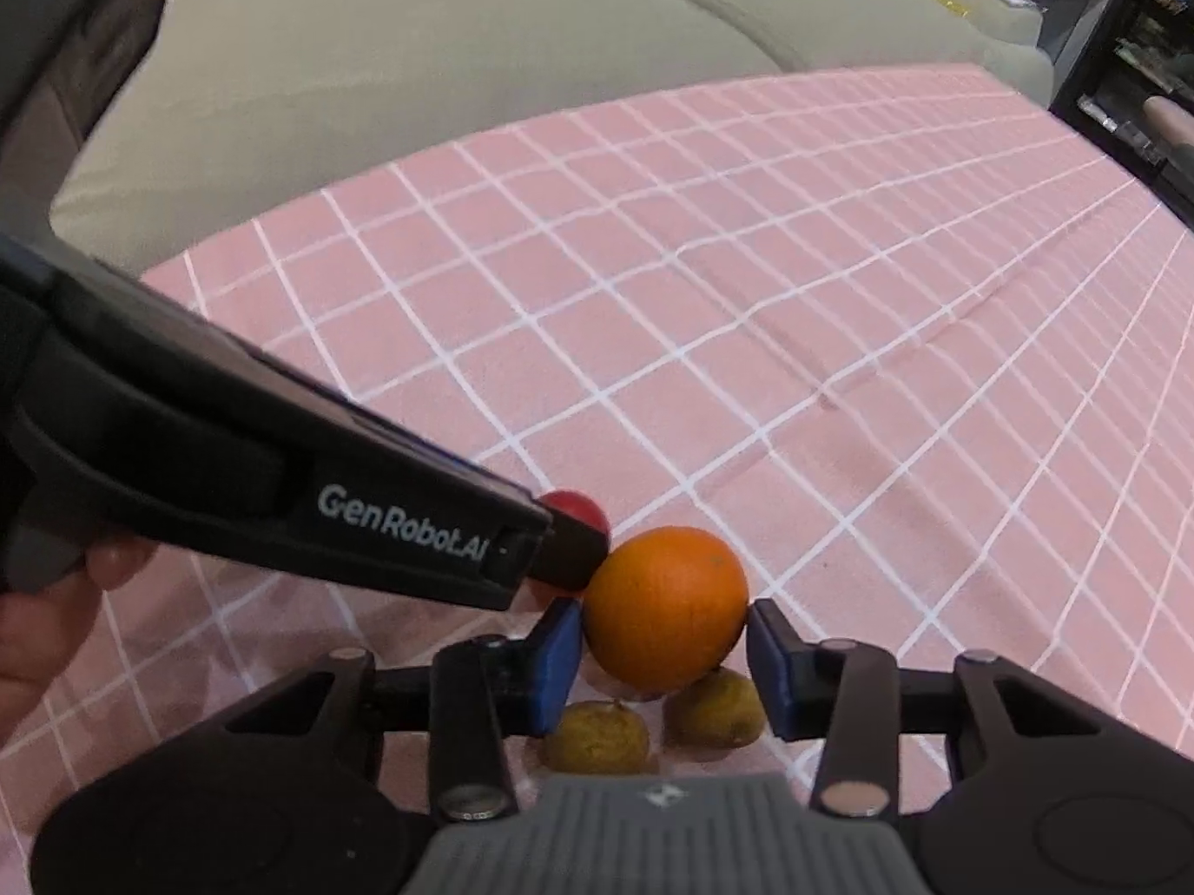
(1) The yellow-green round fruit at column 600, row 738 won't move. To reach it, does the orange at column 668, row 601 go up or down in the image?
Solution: Down.
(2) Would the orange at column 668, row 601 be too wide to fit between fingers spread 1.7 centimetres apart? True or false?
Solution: True.
